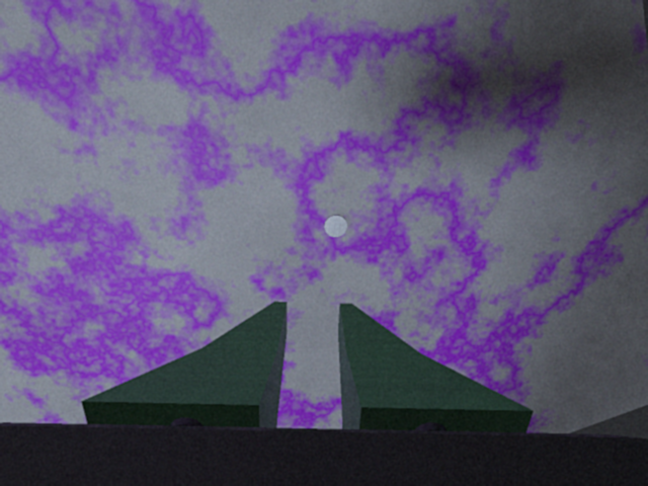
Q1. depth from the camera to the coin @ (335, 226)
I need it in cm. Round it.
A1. Approximately 33 cm.

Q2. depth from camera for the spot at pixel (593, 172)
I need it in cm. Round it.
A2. Approximately 33 cm.

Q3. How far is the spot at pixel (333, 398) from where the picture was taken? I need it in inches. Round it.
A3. Approximately 16 in.

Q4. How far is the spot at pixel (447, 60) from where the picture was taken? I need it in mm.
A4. Approximately 288 mm.

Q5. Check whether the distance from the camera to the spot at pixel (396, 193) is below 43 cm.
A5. Yes.

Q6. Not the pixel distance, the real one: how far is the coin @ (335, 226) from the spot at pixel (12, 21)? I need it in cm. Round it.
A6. Approximately 27 cm.

